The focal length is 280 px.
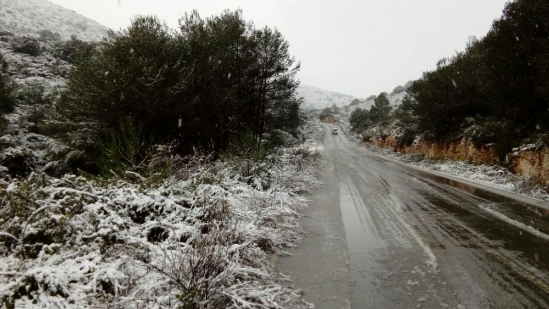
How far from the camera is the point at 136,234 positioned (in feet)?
13.5

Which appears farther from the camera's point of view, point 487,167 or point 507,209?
point 487,167

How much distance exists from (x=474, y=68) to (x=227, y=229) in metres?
22.2

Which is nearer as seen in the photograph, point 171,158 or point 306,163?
point 171,158

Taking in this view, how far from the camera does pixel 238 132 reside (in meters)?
16.0

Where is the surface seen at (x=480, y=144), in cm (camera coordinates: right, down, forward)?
(1198, -61, 1599)

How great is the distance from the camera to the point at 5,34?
3856 centimetres

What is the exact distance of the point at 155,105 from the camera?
12375 millimetres

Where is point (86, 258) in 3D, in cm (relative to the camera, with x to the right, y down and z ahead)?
(-220, 121, 322)

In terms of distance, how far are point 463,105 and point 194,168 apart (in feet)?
62.5

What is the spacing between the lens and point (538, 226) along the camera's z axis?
615 cm

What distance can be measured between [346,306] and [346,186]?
824 centimetres

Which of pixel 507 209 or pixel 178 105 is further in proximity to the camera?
pixel 178 105

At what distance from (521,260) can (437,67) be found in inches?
855

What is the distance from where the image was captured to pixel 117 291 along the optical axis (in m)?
2.83

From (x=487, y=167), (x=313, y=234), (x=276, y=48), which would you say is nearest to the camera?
(x=313, y=234)

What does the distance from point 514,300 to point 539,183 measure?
403 inches

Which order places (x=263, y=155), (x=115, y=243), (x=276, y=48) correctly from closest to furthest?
(x=115, y=243)
(x=263, y=155)
(x=276, y=48)

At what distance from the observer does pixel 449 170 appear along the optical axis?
16594mm

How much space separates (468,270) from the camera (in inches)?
162

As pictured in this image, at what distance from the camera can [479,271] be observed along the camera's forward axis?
409 centimetres

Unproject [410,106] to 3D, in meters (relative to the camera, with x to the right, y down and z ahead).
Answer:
(11.16, -3.95, 22.52)

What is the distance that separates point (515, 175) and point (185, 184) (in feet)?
46.3
